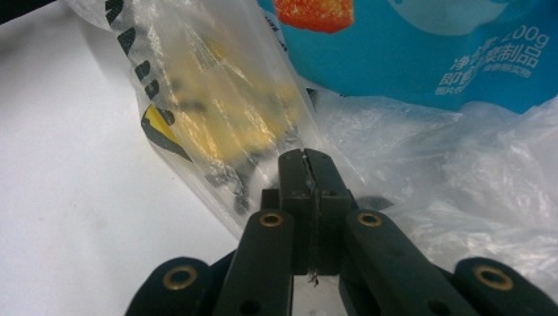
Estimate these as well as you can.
Prompt: Give me the depth of the surface at column 34, row 285. Roughly is fine.
Response: 11 centimetres

Prompt: Distance of the surface at column 136, row 249 from the lens? Roughly is fine.
Response: 11 centimetres

Prompt: I'd like the distance from the camera to the surface at column 15, row 87. Roughly is fine.
Response: 18 centimetres

Prompt: What is the distance between the surface at column 15, row 87 and the surface at column 136, row 249, measured point to point? Roughly is fine.
Response: 15 centimetres

Prompt: Could you estimate how far the surface at column 457, row 137 is from the camera? Roughly is fine.
Response: 10 centimetres

